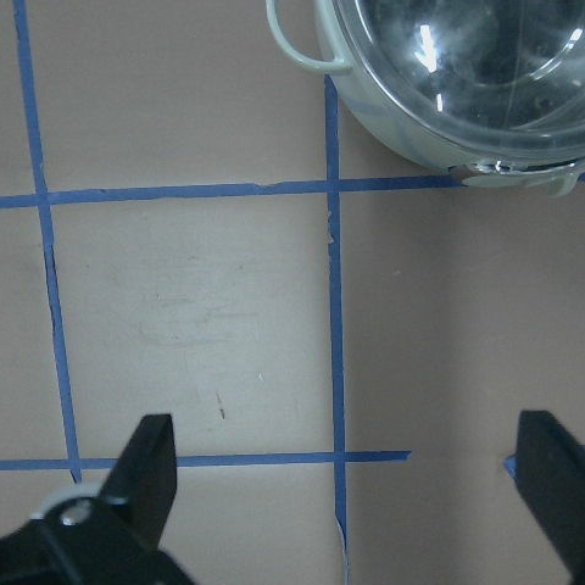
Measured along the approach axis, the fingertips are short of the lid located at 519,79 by 26.8 centimetres.
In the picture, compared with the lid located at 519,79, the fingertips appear lower.
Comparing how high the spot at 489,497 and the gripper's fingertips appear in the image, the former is lower.
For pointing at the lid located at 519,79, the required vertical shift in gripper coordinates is up.
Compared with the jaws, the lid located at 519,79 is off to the right.
